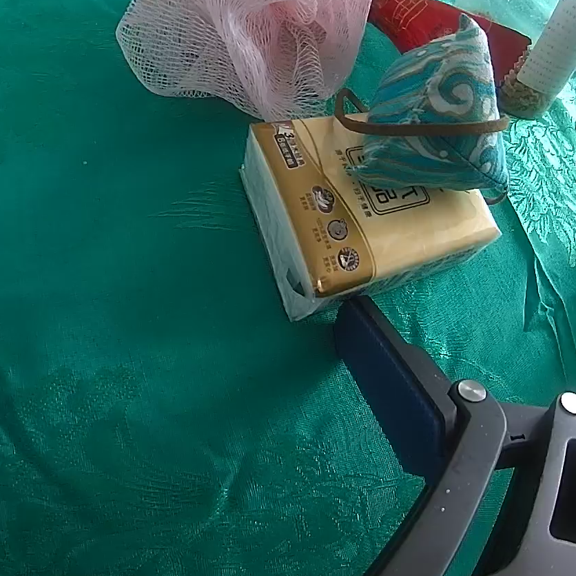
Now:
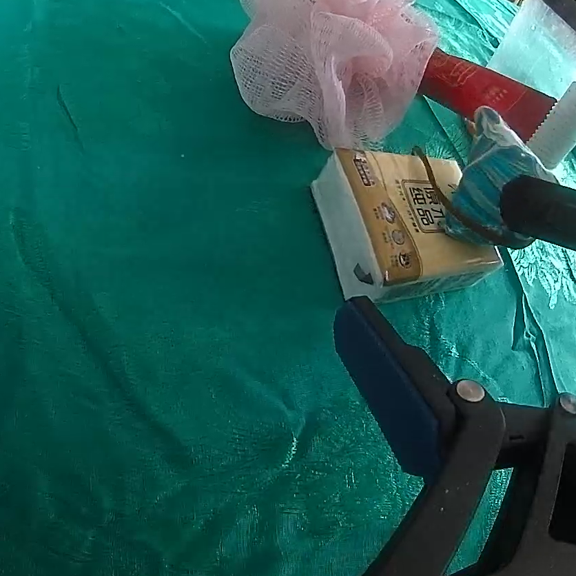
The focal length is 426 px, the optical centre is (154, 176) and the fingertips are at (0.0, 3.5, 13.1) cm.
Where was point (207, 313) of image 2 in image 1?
[113, 350]
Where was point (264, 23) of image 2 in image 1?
out of view
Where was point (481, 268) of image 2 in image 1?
[469, 243]
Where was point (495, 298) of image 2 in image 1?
[500, 270]
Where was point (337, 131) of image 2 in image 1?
[259, 102]
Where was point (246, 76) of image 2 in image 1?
[137, 56]
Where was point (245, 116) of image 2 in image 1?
[156, 101]
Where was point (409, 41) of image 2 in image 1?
out of view
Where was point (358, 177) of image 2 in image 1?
[281, 158]
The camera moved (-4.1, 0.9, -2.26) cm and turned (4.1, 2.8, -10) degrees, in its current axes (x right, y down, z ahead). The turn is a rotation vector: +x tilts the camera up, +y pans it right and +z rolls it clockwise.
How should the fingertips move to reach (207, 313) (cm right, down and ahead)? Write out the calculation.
Match in image 1: (113, 350)
Lens distortion: small
With the camera's turn undone = (113, 350) rotated by (-4.1, -2.8, 10) degrees = (57, 376)
Shift in x = 57 - 207 = -150 px
Pixels from centre = 57 - 154 = -97 px
Depth = (focal length * move right - pixels from centre * move ahead) / shift = (426 * (-4.1) - (-97) * (-2.26)) / (-150) = (-1746.6 - 219.22) / (-150) = -1965.82 / (-150) = 13.1 cm
Right of the camera ≈ 1.7 cm
Down from the camera ≈ 4.4 cm
From the fingertips = (right, down, depth) - fingertips = (1.7, 4.4, 13.1) - (0.0, 3.5, 13.1) = (1.7, 0.9, 0.0) cm
Between the fingers? yes
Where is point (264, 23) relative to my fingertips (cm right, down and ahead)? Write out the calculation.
Match in image 1: out of view, so can't triangulate
Depth ≈ 15.5 cm
Right of the camera ≈ 4.3 cm
Down from the camera ≈ -6.0 cm
From the fingertips = (right, down, depth) - fingertips = (4.3, -6.0, 15.5) - (0.0, 3.5, 13.1) = (4.3, -9.5, 2.4) cm
Between the fingers? no
